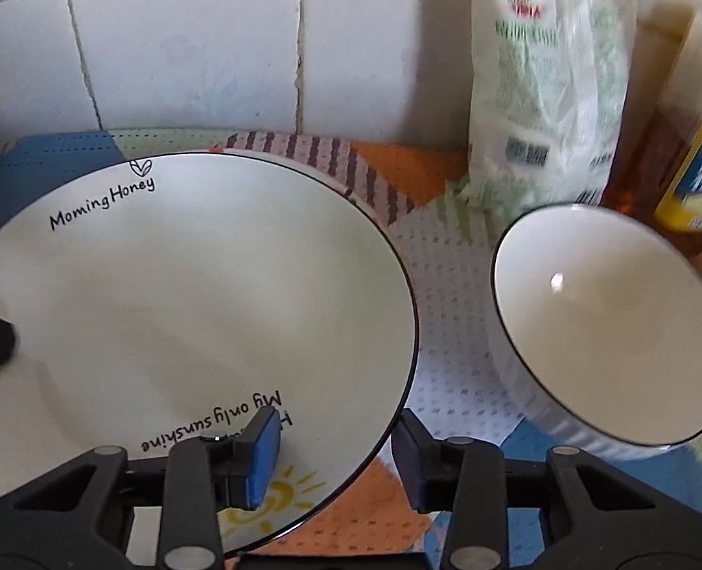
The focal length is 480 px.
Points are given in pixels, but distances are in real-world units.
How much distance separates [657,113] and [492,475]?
0.274 metres

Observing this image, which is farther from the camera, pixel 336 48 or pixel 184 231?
pixel 336 48

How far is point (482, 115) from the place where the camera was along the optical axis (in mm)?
253

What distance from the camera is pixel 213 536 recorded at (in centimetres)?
6.0

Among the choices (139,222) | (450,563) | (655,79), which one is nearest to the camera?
(450,563)

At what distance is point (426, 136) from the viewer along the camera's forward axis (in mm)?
315

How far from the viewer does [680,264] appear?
19.2 cm

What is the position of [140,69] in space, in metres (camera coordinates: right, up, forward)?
(-0.139, 0.147, 0.278)

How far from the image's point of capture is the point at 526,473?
0.277ft

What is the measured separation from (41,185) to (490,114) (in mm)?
290

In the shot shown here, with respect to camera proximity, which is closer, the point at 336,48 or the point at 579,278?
the point at 579,278

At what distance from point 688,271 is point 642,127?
124mm

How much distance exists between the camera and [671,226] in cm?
25.2

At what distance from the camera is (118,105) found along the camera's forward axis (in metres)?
0.299

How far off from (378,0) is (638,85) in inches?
6.65

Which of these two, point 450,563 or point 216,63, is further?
point 216,63

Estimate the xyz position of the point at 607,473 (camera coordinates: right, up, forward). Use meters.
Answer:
(0.049, -0.035, 0.077)

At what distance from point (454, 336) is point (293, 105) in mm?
184

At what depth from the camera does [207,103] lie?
0.301 meters

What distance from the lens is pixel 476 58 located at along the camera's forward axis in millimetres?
240

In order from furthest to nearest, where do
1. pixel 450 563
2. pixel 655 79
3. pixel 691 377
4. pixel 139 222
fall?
pixel 655 79 → pixel 139 222 → pixel 691 377 → pixel 450 563

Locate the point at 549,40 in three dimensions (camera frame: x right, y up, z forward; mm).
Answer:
(105, 129, 213)

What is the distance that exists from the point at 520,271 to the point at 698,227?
166 mm
